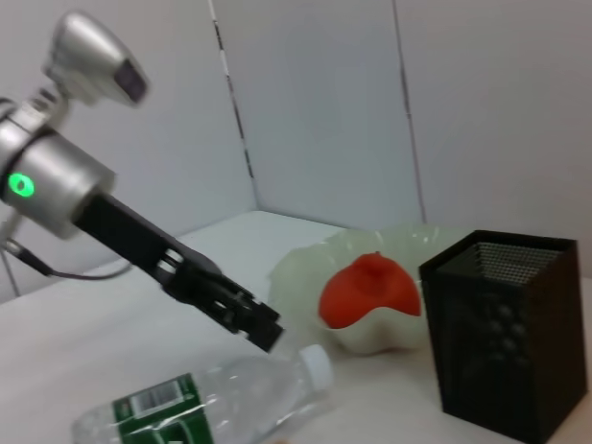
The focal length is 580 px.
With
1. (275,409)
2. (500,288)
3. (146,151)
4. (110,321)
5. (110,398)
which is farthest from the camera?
(146,151)

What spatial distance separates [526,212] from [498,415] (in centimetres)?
26.3

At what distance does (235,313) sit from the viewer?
1.352 feet

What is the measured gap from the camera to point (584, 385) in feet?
1.252

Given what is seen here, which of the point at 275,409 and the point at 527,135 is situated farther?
the point at 527,135

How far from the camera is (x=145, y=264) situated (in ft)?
1.334

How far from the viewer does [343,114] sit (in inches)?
29.21

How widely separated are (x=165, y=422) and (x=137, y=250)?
0.378ft

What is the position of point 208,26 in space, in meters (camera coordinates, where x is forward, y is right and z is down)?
(0.919, -0.137, -0.307)

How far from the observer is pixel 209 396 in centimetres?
39.9

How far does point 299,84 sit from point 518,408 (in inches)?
21.81

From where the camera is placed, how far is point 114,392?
520mm

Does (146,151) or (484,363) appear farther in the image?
(146,151)

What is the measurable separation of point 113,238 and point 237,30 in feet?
1.843

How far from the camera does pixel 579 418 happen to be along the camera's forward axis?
0.366m

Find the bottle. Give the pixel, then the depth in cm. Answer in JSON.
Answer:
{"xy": [203, 408], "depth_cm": 38.2}

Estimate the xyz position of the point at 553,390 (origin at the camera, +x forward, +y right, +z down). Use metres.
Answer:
(0.354, 0.156, 0.103)

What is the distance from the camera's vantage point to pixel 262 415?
427 millimetres
